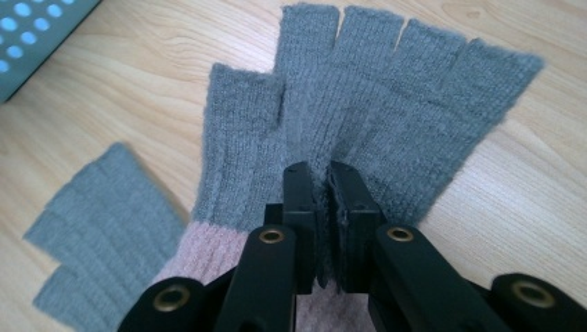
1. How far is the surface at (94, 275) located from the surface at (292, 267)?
roughly 0.204 m
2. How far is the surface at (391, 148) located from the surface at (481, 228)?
roughly 0.100 m
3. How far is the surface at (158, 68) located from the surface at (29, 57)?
roughly 0.107 m
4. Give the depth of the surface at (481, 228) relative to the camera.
roughly 0.188 m
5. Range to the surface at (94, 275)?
roughly 0.203 m
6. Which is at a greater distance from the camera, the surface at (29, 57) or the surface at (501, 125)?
the surface at (29, 57)
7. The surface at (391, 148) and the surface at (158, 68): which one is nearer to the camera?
the surface at (391, 148)
